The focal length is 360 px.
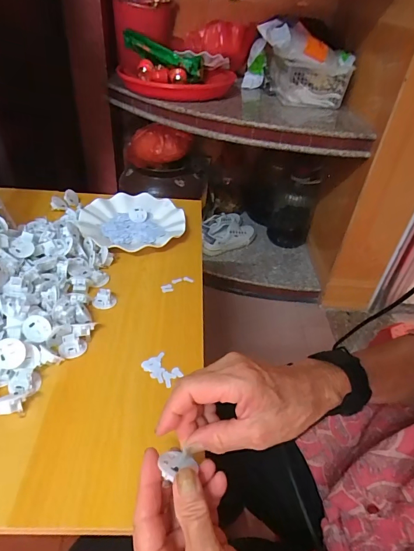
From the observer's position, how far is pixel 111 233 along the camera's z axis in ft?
2.087

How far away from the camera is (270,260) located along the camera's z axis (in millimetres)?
1381

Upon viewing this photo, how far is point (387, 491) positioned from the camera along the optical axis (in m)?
0.330

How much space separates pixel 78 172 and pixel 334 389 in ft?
5.143

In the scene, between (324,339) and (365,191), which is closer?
(365,191)

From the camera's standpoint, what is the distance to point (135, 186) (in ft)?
4.242

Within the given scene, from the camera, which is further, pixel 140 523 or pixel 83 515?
pixel 83 515

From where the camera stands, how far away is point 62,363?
43.3 centimetres

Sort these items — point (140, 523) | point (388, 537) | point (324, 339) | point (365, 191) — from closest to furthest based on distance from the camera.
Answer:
point (140, 523) < point (388, 537) < point (365, 191) < point (324, 339)

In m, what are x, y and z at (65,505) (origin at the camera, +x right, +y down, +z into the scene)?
(-0.122, 0.199, 0.314)

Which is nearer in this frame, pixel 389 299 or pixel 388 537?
pixel 388 537

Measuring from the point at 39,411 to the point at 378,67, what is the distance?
115.5 cm

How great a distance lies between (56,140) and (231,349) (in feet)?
3.372

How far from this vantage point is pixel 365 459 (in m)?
0.353

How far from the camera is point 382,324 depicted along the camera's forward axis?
4.178 feet

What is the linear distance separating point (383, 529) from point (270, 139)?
0.850 meters

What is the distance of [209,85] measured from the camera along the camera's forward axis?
3.309 feet

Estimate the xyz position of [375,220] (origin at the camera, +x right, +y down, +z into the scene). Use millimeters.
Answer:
(482, -157, 1040)

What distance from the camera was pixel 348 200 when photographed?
4.005 feet

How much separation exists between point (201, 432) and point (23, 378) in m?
0.226

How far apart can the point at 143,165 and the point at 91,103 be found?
329 mm

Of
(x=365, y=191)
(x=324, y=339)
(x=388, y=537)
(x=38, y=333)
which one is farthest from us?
(x=324, y=339)

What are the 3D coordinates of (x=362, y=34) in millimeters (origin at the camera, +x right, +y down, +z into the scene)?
(471, -730, 1104)
